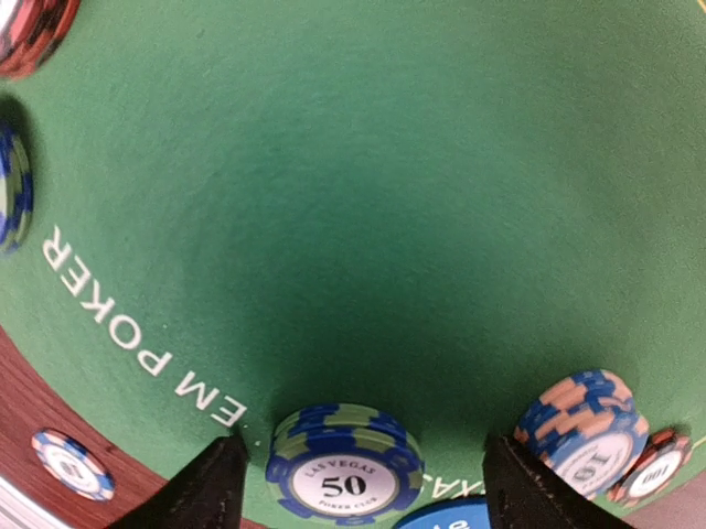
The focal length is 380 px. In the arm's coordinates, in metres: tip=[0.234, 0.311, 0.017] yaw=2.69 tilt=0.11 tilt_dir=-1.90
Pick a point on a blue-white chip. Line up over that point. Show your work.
Blue-white chip: at (467, 513)
Spot straight below the gripper: (364, 462)
Gap right in the image ~ 0.034 m
Gap up in the image ~ -0.031 m
Image right, in the arm's axes = (cos(yaw), sin(yaw)) = (cos(2.69), sin(2.69)) = (-0.900, 0.436)
Image up, in the arm's axes = (-sin(yaw), cos(yaw)) = (-0.436, -0.900)
Move = gap right * image right + gap up * image up = 0.034 * (-0.900, 0.436) + (-0.031) * (-0.436, -0.900) = (-0.017, 0.043) m
New position = tip + move = (0.234, 0.311) + (-0.017, 0.043) = (0.217, 0.354) m
Length of the move = sqrt((-0.017)**2 + 0.043**2) = 0.046 m
Already lined up (within 0.02 m)? 0.046 >= 0.02, so no
